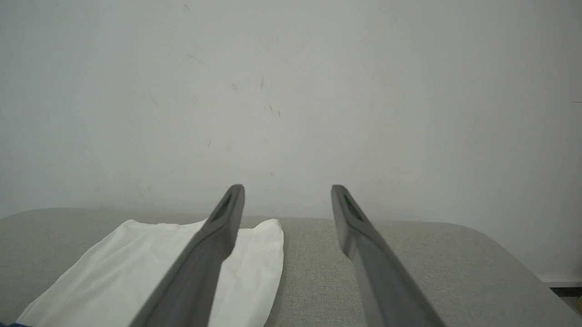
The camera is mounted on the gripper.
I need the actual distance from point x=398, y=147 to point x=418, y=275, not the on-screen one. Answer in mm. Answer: I get 278 millimetres.
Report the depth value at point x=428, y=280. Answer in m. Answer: 0.290 metres.
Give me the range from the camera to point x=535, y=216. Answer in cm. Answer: About 50.3 centimetres.
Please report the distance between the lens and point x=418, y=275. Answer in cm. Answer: Roughly 29.8 centimetres.
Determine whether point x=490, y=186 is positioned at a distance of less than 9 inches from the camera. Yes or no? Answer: no
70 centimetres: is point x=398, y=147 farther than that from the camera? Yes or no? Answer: no
